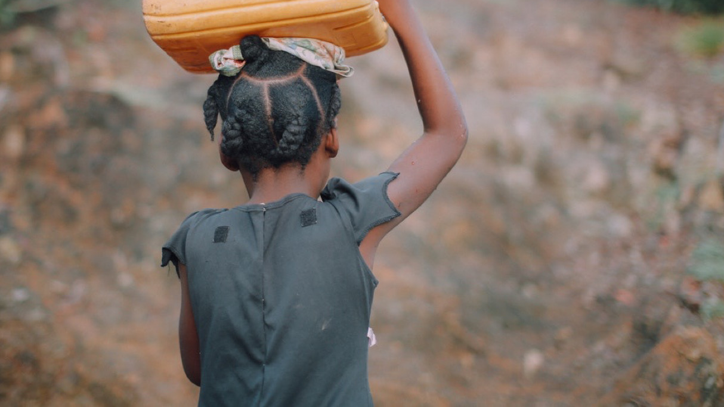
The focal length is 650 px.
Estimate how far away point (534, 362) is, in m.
3.964
